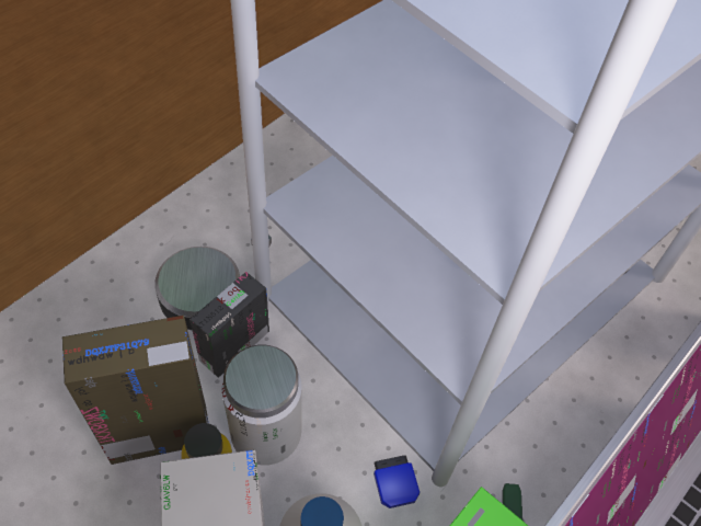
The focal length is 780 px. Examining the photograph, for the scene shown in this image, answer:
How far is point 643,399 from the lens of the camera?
0.55m

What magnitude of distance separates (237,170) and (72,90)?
1.36 meters

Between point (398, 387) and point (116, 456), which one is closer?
point (116, 456)

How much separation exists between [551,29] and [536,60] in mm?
26

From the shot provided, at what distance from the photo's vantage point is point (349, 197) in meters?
0.70

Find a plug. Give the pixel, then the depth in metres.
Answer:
(395, 481), 0.707 metres

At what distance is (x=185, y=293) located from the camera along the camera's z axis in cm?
77.8

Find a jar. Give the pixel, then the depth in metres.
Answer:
(263, 402), 0.625 metres

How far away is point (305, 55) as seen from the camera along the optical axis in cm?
58.3

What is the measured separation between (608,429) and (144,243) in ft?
1.69

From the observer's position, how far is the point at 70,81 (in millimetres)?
2103

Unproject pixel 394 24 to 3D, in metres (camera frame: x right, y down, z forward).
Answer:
(0.034, -0.185, 0.608)

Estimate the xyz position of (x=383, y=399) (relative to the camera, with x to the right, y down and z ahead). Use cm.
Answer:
(3.2, 13.2, 75.6)

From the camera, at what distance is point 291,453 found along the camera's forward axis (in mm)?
720

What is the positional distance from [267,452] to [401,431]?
0.13 m

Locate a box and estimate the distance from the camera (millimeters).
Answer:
(230, 322), 712 millimeters

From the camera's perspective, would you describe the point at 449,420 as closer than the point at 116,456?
No

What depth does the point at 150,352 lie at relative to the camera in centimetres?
58.7

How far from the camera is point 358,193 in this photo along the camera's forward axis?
2.313 feet

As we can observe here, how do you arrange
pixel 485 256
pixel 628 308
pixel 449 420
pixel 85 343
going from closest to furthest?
1. pixel 485 256
2. pixel 85 343
3. pixel 449 420
4. pixel 628 308
